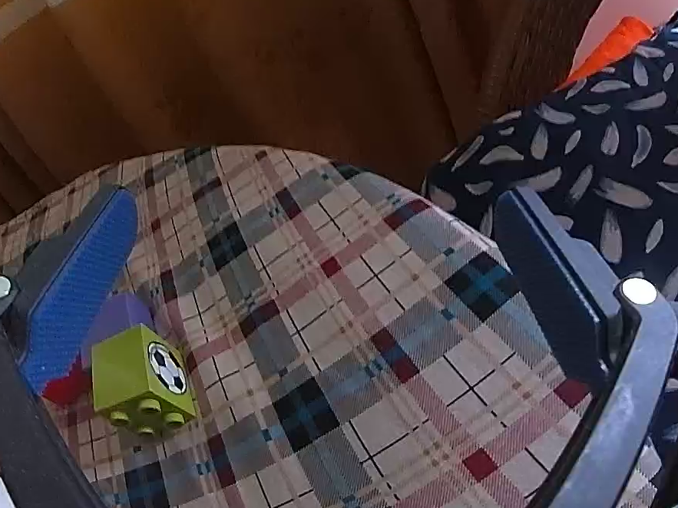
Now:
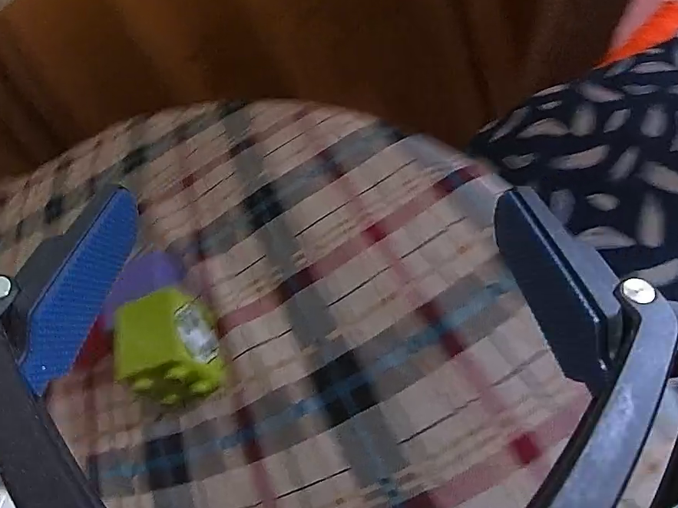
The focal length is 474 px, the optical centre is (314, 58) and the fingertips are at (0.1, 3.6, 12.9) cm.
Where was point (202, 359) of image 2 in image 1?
[175, 390]
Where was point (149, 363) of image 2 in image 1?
[126, 395]
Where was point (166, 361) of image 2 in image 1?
[142, 393]
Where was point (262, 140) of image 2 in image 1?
[226, 181]
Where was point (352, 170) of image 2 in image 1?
[309, 207]
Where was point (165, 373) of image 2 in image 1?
[142, 403]
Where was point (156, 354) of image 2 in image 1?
[132, 387]
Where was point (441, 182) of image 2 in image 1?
[391, 216]
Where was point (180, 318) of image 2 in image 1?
[154, 351]
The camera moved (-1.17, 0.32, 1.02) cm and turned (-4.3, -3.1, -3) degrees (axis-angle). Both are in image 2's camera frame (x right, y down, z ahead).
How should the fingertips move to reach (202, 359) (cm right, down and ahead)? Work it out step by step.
Same point in image 1: (175, 390)
Lens distortion: too large to triangulate
Depth ≈ 15.5 cm
Right of the camera ≈ -4.4 cm
Down from the camera ≈ 11.9 cm
From the fingertips = (right, down, depth) − fingertips = (-4.4, 11.9, 15.5) − (0.1, 3.6, 12.9) = (-4.5, 8.3, 2.6) cm
Between the fingers? no
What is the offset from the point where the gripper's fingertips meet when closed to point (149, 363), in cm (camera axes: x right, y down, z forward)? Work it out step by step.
Same point in image 1: (126, 395)
Lens distortion: too large to triangulate
Depth ≈ 14.3 cm
Right of the camera ≈ -6.2 cm
Down from the camera ≈ 11.5 cm
From the fingertips = (right, down, depth) − fingertips = (-6.2, 11.5, 14.3) − (0.1, 3.6, 12.9) = (-6.3, 7.9, 1.4) cm
Between the fingers? no
